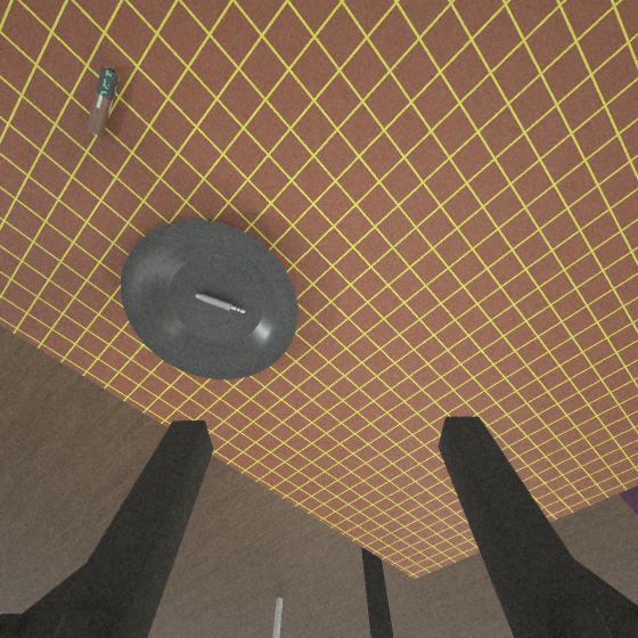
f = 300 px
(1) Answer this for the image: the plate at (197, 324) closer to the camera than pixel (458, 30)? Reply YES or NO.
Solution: NO
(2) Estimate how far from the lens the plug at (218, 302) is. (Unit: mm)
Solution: 283 millimeters
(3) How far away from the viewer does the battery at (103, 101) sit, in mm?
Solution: 216 millimeters
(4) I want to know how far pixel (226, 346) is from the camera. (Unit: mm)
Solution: 312 millimeters
